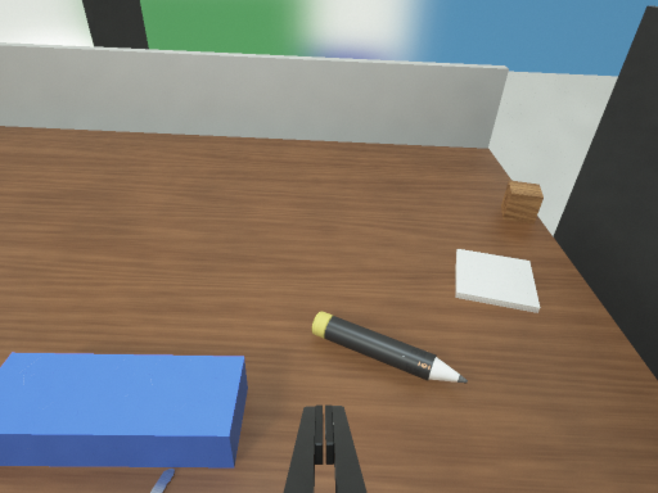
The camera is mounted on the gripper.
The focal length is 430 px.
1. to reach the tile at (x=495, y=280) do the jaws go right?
Yes.
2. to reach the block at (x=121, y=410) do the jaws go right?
No.
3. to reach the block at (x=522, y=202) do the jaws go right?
Yes.
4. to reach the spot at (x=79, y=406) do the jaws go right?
No.
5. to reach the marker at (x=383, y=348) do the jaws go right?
Yes.
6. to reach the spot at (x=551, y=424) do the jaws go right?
Yes.
